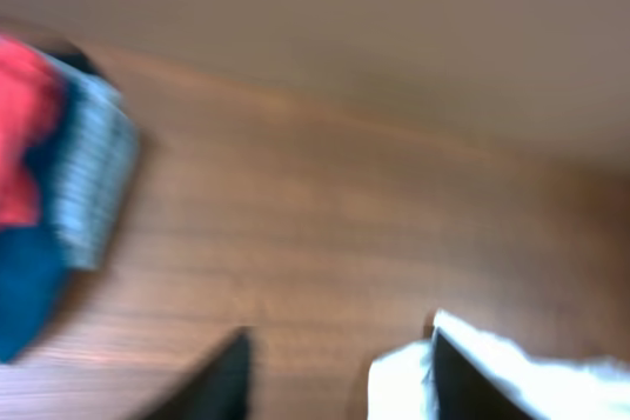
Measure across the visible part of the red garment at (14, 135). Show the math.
Physical size ≈ 15.5 cm
Endpoints: (14, 40), (14, 224)
Apparent size = 224 - 40 = 184 px
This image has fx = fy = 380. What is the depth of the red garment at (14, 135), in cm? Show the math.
Depth = focal length × physical size / apparent size = 380 × 15.5 / 184 = 32.0 cm
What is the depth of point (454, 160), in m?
0.627
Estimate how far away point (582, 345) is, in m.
0.575
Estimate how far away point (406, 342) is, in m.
0.484
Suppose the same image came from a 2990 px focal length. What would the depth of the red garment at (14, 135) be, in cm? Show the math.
Depth = focal length × physical size / apparent size = 2990 × 15.5 / 184 = 251.9 cm
